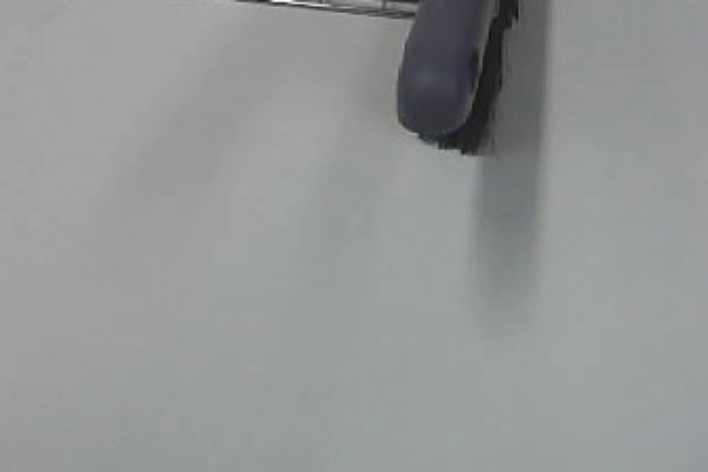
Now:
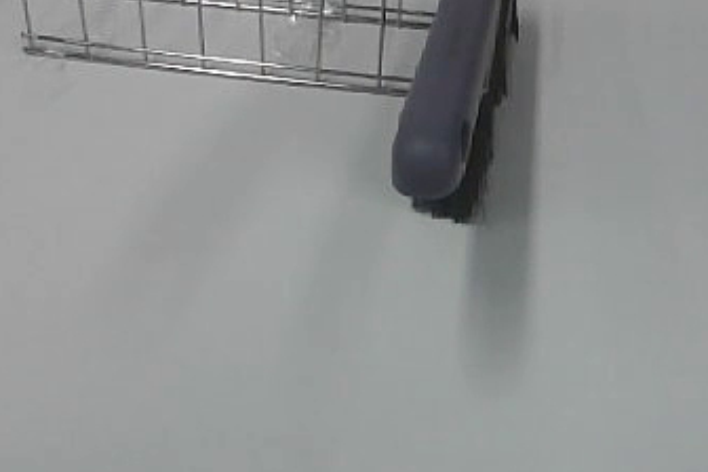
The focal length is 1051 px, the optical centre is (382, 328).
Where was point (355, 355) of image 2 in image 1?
[358, 294]
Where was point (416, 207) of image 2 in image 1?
[422, 139]
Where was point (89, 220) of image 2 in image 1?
[84, 152]
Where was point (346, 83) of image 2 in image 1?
[350, 5]
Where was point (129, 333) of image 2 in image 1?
[126, 272]
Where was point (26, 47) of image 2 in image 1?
out of view
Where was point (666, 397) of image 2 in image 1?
[679, 337]
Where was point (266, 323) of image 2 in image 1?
[267, 261]
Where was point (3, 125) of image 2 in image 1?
out of view
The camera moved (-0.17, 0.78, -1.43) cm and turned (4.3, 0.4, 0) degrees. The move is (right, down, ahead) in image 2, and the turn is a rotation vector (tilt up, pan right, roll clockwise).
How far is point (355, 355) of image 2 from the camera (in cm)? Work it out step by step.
In image 1: (358, 294)
Lens distortion: small
Corrected for the turn = (358, 294) rotated by (-4.3, -0.4, 0) degrees = (351, 373)
Disparity in y = 373 - 355 = 18 px
Pixels from centre = 373 - 328 = 45 px
Depth = (focal length * move down - pixels from centre * move ahead) / disparity = (1051 * 0.78 - 45 * (-1.43)) / 18 = (819.78 - (-64.35)) / 18 = 884.13 / 18 = 49.1 cm
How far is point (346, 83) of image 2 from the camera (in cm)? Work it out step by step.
In image 1: (350, 5)
Lens distortion: small
Corrected for the turn = (350, 5) rotated by (-4.3, -0.4, 0) degrees = (343, 89)
Disparity in y = 89 - 83 = 6 px, too small to triangulate
Estimated depth ~ 65.9 cm
